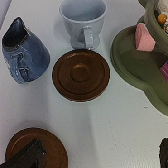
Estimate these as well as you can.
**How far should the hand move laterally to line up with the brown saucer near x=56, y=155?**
Left by 0.074 metres

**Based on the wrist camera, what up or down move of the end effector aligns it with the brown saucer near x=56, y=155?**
Down by 0.128 metres

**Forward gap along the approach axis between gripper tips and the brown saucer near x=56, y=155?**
Around 0.071 metres

